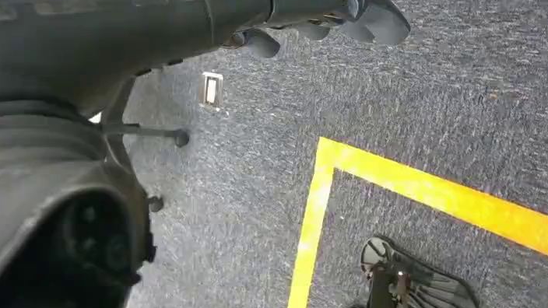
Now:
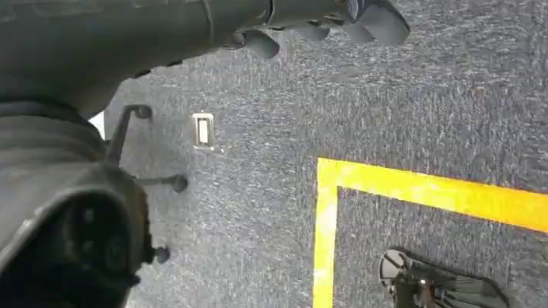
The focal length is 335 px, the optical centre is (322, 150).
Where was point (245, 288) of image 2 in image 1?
[231, 248]
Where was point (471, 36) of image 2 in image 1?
[493, 41]
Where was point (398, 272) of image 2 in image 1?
[378, 260]
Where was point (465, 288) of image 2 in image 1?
[440, 286]
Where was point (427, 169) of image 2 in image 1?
[424, 167]
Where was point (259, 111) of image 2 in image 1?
[269, 80]
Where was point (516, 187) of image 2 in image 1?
[508, 199]
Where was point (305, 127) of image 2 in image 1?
[312, 104]
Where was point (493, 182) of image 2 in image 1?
[487, 190]
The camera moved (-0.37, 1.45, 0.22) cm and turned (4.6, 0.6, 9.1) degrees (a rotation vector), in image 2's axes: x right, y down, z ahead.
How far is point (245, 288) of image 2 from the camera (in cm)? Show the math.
Same point in image 1: (231, 248)
Lens distortion: small
With the camera's turn undone = (231, 248) rotated by (-4.6, -0.6, -9.1) degrees = (244, 292)
Parallax in y = 292 - 288 = 4 px, too small to triangulate
Depth by eye ≈ 103.4 cm
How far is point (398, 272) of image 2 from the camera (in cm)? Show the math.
Same point in image 1: (378, 260)
Lens distortion: small
With the camera's turn undone = (378, 260) rotated by (-4.6, -0.6, -9.1) degrees = (395, 280)
Parallax in y = 280 - 272 = 8 px, too small to triangulate
Depth by eye ≈ 66.4 cm
